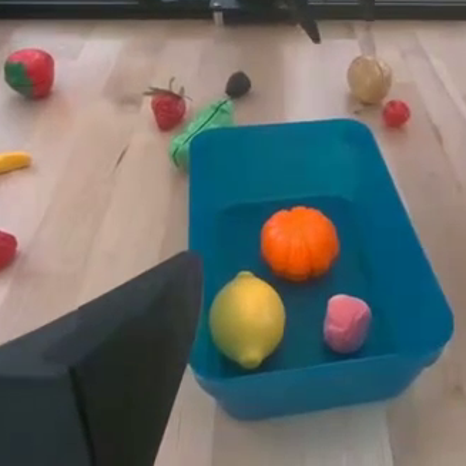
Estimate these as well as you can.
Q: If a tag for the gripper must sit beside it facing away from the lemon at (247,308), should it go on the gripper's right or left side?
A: right
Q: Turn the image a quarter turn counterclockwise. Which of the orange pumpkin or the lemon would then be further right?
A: the lemon
